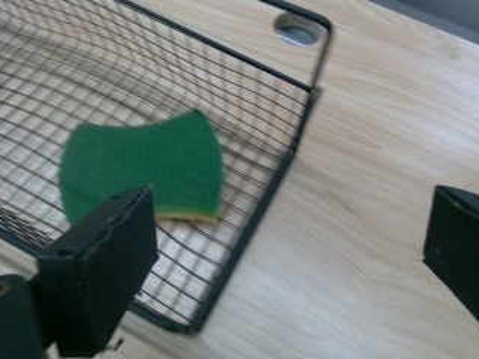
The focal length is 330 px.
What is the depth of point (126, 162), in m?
0.211
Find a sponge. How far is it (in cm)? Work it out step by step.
Pixel: (165, 153)
Endpoints: (60, 168), (220, 166)
Span in pixels = √((220 - 60)² + (168 - 166)²) = 160 px
Real span ≈ 10.2 cm
Depth = focal length · real span / span in pixels = 330 · 10.2 / 160 = 21.0 cm
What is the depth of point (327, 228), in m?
0.228
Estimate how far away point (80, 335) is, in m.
0.064
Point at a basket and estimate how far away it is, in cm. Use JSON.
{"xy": [96, 63], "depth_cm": 27.3}
